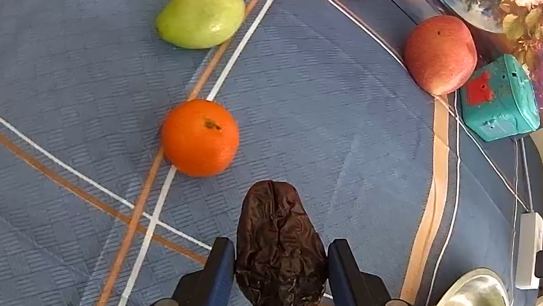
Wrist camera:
When you look at this picture and think about how far things are from the camera, which would you say is nearer, the orange located at <200, 134> or the dark wrinkled date located at <281, 257>? Answer in JSON.
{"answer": "dark wrinkled date"}
Jaw opening for the orange located at <200, 134>, in m? Answer in JSON.
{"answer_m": 0.039}
Find the distance between the green fruit located at <203, 16> and the camera. [m] Answer in JSON.
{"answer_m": 0.164}
Give me the depth of the teal box located at <496, 99>. [m] Answer in JSON.
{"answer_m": 0.295}
